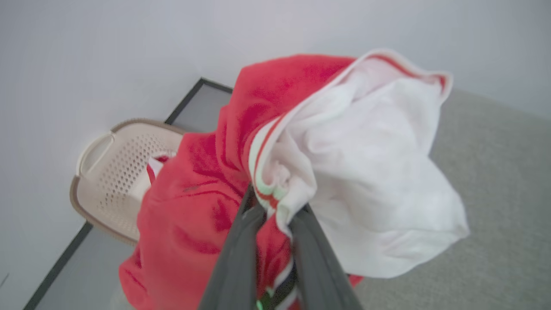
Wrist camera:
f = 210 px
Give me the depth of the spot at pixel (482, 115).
22.9cm
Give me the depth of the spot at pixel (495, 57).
26.1cm
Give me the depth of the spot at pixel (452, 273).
15.3cm
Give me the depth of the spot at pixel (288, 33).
40.2cm
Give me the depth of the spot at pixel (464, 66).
29.0cm
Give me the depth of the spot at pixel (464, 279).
15.1cm
